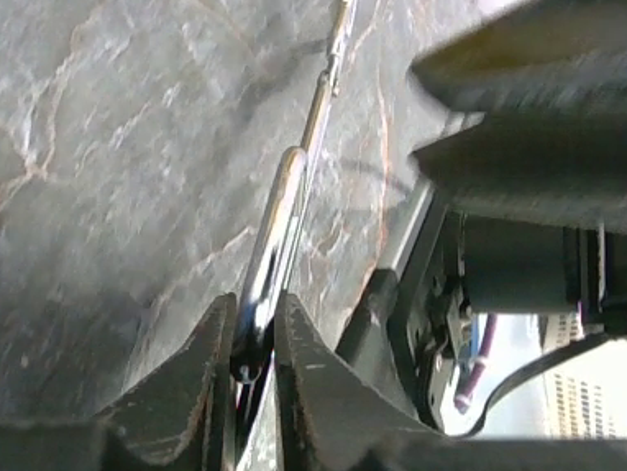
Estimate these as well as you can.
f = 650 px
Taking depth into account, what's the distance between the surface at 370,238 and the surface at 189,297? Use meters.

0.131 m

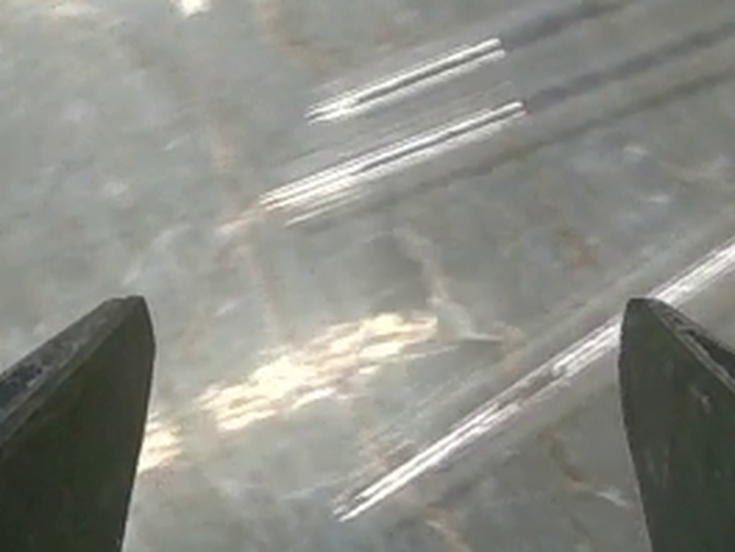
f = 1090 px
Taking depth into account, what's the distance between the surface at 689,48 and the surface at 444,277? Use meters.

0.078 m

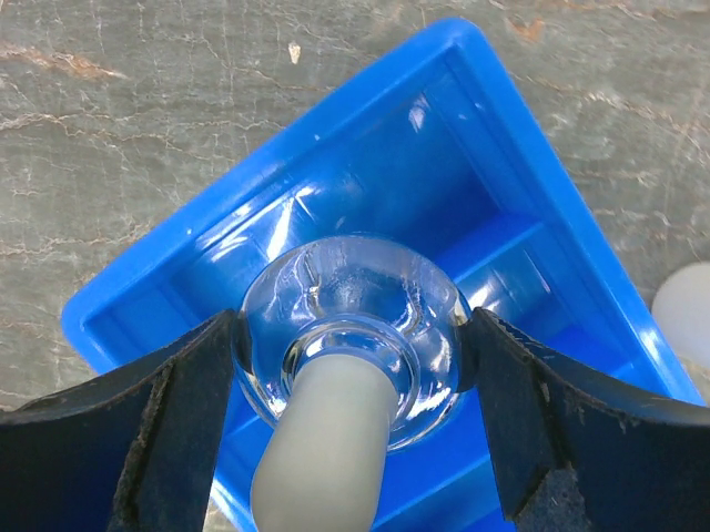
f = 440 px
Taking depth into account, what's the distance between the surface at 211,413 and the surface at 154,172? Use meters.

0.175 m

